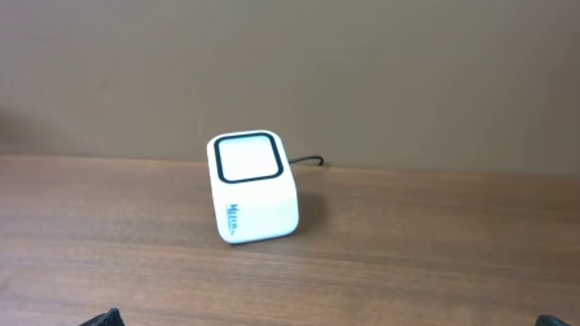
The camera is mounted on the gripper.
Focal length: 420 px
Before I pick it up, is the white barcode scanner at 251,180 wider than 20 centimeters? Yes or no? No
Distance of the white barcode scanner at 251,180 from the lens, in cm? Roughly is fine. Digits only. 46
